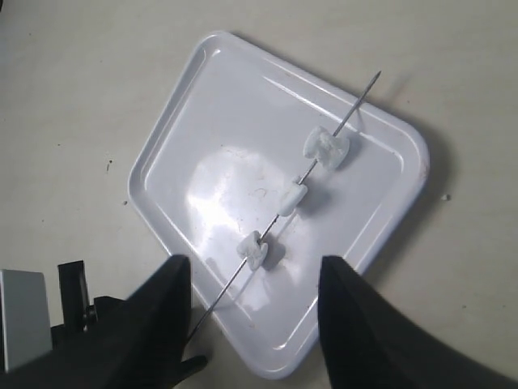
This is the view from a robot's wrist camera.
**quick check: the white tray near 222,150 left or right of the tool tip**
left

**How far do the arm's fingertips sit from the metal skewer near 358,101 (centimeters)?**
18.3

**How far should the end effector advance along its axis to be level with the white tray (centimeters)?**
23.7

